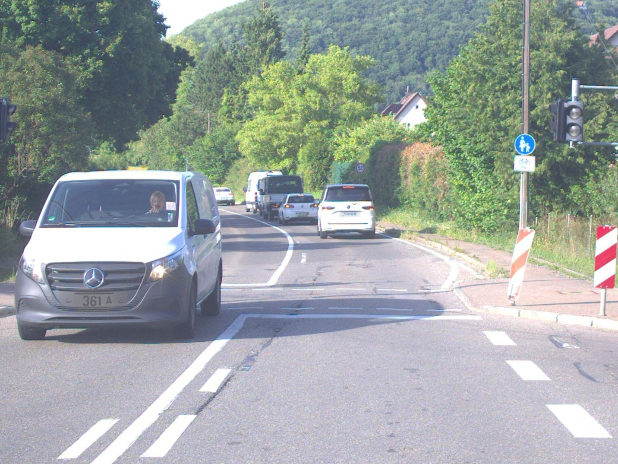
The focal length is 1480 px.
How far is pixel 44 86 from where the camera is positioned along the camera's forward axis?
128 feet

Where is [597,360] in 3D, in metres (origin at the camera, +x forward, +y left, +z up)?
(14.18, -2.78, -1.23)

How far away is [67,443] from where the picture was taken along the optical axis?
945cm

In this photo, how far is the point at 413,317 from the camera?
1890 cm

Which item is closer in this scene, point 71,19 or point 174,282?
point 174,282

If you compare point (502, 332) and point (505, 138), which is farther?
point (505, 138)

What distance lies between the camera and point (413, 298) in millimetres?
22682

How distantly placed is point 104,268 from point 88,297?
25.5 inches

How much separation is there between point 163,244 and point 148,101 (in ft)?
164

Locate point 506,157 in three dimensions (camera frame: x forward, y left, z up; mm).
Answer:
(47560, -6344, 2363)

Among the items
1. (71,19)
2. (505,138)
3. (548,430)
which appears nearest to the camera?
(548,430)

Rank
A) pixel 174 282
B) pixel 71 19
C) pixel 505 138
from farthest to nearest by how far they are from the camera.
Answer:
pixel 71 19, pixel 505 138, pixel 174 282

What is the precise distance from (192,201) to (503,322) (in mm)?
4208

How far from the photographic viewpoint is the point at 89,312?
1599 centimetres

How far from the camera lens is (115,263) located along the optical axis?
16.0 meters

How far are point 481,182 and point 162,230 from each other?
34090 millimetres

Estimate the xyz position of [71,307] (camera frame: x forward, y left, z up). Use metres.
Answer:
(15.98, 2.56, -0.81)

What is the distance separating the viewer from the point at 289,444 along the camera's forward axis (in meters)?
9.29

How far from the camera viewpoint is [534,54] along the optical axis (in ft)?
145

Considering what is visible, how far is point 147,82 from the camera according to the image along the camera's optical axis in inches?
2512

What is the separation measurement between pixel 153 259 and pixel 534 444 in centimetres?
756

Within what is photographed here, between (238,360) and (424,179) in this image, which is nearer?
(238,360)

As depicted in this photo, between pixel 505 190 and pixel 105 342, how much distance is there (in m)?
33.2
